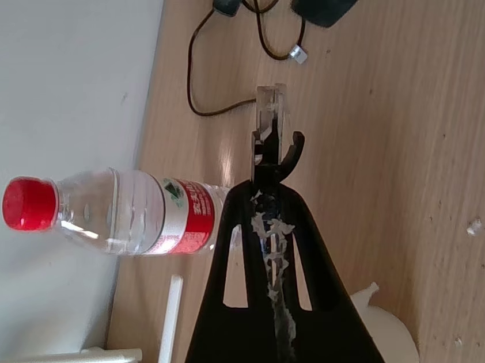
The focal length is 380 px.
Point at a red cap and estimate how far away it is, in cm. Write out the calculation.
Location: (29, 197)
Edges: (30, 177), (30, 230)
Size in the image = 230 - 177 = 53 px
Real size ≈ 3.2 cm
Depth = focal length * real size / size in the image = 380 * 3.2 / 53 = 22.9 cm
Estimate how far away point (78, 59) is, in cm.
43.0
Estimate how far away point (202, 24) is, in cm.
44.3
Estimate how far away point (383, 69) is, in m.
0.310
